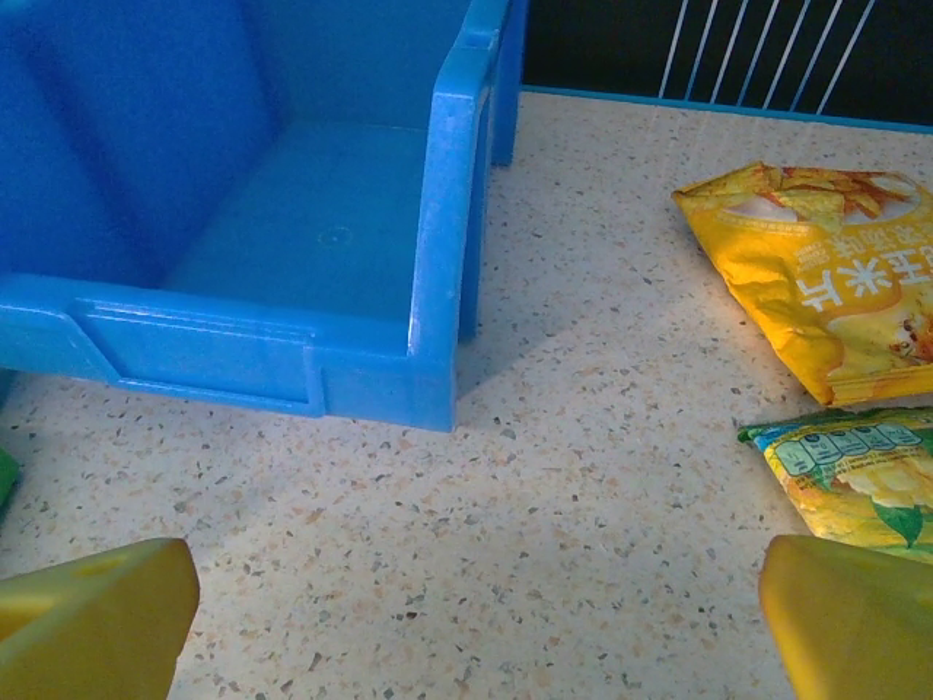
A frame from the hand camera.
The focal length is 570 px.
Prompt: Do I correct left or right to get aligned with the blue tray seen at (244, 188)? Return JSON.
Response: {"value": "left"}

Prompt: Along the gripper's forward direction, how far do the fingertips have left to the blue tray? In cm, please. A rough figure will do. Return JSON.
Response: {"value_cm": 23}

